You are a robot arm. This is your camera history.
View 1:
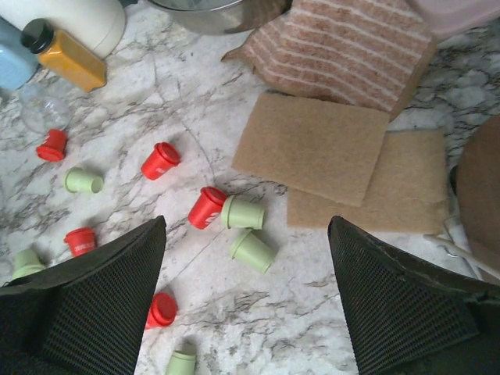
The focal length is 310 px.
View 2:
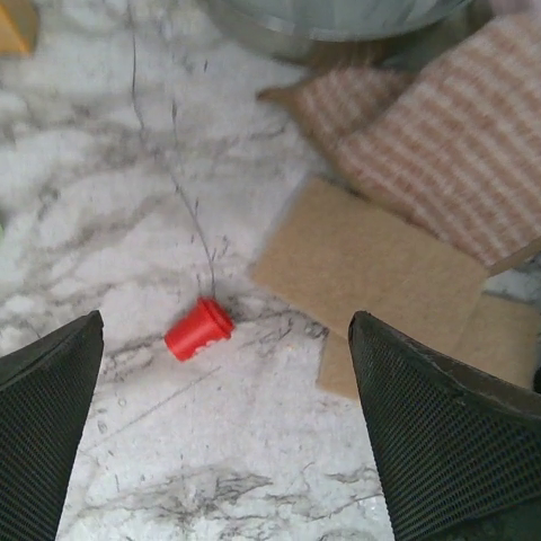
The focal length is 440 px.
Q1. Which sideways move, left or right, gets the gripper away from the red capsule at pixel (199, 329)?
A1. right

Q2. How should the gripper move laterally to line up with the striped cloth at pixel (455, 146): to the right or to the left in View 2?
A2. right

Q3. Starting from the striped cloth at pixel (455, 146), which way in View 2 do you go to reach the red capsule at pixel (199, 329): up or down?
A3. down

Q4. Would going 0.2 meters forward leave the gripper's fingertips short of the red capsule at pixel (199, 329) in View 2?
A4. no

